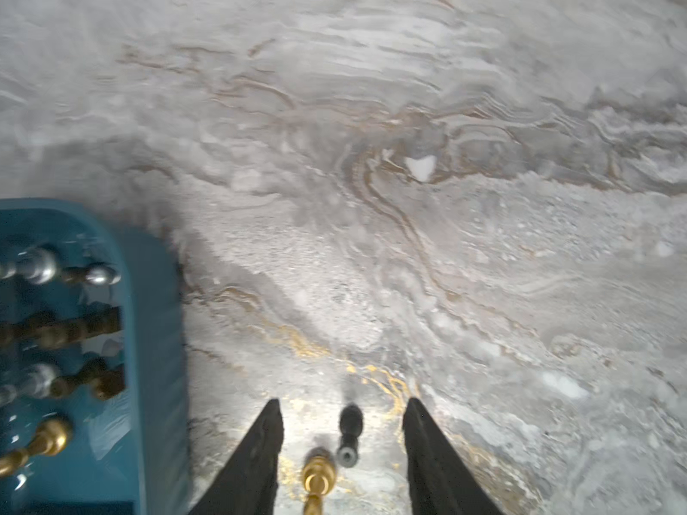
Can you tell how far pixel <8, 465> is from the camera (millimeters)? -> approx. 206 mm
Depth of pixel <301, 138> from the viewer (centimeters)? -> approx. 21.5 cm
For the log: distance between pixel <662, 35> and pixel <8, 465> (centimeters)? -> approx. 54.9 cm
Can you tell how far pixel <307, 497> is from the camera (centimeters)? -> approx. 21.0 cm
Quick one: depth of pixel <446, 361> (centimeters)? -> approx. 21.2 cm
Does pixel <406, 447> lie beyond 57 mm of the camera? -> yes
